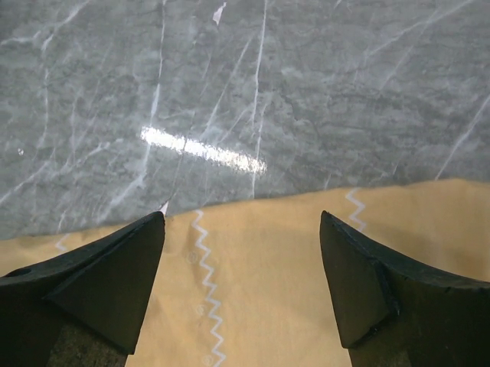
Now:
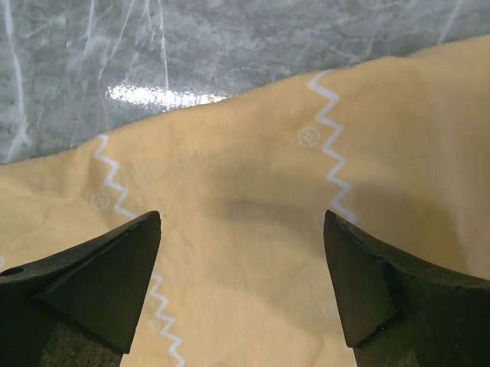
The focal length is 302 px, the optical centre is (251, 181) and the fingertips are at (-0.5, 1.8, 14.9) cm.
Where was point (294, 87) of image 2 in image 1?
[336, 196]
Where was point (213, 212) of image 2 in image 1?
[269, 273]
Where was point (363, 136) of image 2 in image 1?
[378, 231]
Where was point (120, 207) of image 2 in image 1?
[203, 262]
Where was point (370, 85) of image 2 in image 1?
[385, 200]
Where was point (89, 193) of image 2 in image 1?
[186, 251]
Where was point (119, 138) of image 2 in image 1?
[210, 214]
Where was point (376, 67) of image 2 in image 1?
[389, 191]
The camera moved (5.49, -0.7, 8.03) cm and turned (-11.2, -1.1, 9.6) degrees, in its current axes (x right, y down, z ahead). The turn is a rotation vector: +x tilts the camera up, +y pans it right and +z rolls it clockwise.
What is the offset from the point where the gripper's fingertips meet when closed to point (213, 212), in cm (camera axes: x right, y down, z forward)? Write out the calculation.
Match in image 1: (269, 273)
Lens distortion: small
Without the rotation = (269, 273) rotated by (11.2, 1.1, -9.6) degrees = (284, 207)
Shift in x = 284 − 213 = 71 px
Pixels from centre = 284 − 251 = 33 px
Depth = (focal length × move right − pixels from centre × move ahead) ÷ shift = (302 × 5.49 − 33 × 8.03) ÷ 71 = (1657.98 − 264.99) ÷ 71 = 1392.99 ÷ 71 = 19.6 cm
Right of the camera = (x − centre x) × depth ÷ focal length = (213 − 251) × 19.6 ÷ 302 = -2.5 cm
Down from the camera = (y − centre y) × depth ÷ focal length = (212 − 181) × 19.6 ÷ 302 = 2.0 cm
From the fingertips = (right, down, depth) − fingertips = (-2.5, 2.0, 19.6) − (-0.5, 1.8, 14.9) = (-2.0, 0.2, 4.7) cm
If I closed now, would that point be between the fingertips? no
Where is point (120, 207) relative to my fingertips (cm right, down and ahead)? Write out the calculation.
Match in image 1: (203, 262)
Lens distortion: small
Without the rotation = (203, 262) rotated by (11.2, 1.1, -9.6) degrees = (219, 207)
Shift in x = 219 − 120 = 99 px
Pixels from centre = 219 − 251 = -32 px
Depth = (focal length × move right − pixels from centre × move ahead) ÷ shift = (302 × 5.49 − (-32) × 8.03) ÷ 99 = (1657.98 − (-256.96)) ÷ 99 = 1914.94 ÷ 99 = 19.3 cm
Right of the camera = (x − centre x) × depth ÷ focal length = (120 − 251) × 19.3 ÷ 302 = -8.4 cm
Down from the camera = (y − centre y) × depth ÷ focal length = (207 − 181) × 19.3 ÷ 302 = 1.7 cm
From the fingertips = (right, down, depth) − fingertips = (-8.4, 1.7, 19.3) − (-0.5, 1.8, 14.9) = (-7.9, -0.1, 4.4) cm
If I closed now, would that point be between the fingertips? no
